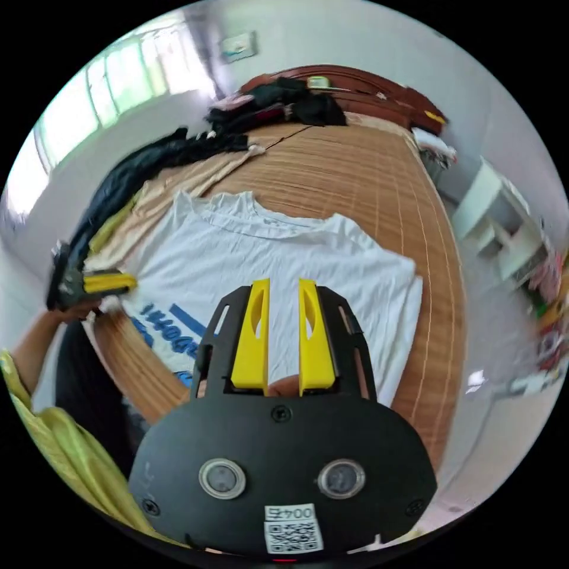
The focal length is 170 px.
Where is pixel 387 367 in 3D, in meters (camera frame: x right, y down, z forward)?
(0.203, 0.155, 0.269)

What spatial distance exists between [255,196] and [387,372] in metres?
0.64

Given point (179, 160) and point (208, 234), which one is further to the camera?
point (179, 160)

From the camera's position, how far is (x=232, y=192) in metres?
0.56

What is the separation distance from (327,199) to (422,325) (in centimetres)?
47.8

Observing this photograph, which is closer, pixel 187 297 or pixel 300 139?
pixel 187 297

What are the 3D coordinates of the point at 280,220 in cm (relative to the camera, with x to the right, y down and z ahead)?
(-1.4, -20.4, 46.7)

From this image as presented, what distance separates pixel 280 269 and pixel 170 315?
0.29m

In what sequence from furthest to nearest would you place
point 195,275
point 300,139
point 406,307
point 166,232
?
point 300,139 > point 166,232 > point 195,275 > point 406,307

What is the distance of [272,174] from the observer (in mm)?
601

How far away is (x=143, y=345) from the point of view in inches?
11.23

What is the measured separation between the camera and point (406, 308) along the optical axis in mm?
323

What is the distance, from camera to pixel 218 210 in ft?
1.68

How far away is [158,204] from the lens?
0.54 metres

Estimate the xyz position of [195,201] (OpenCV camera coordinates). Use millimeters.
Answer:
(-345, -335, 531)

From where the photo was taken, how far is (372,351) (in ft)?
0.95

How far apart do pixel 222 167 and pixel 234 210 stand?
36.0cm

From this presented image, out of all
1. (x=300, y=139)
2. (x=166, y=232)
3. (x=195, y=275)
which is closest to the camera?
(x=195, y=275)

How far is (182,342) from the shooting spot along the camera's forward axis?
29.9cm

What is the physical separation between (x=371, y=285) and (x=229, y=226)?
434 mm

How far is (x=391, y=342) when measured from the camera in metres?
0.29

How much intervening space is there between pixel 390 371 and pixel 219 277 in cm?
44.1

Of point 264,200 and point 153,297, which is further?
point 264,200
